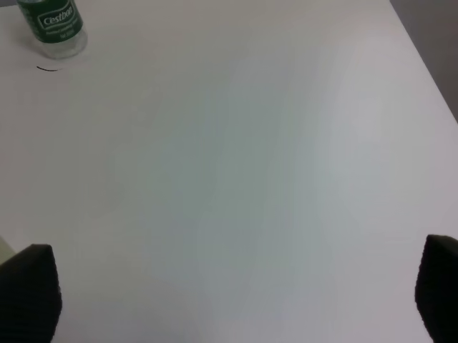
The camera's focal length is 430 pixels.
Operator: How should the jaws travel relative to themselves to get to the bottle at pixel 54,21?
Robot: Left by 17.1 cm, up by 4.2 cm, forward by 38.3 cm
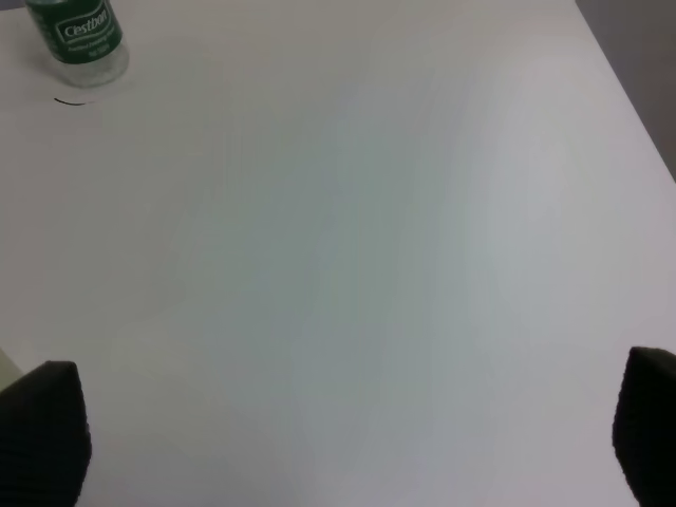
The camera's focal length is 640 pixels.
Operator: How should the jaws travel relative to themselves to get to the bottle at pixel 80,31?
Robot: Left by 17.1 cm, up by 4.2 cm, forward by 38.3 cm
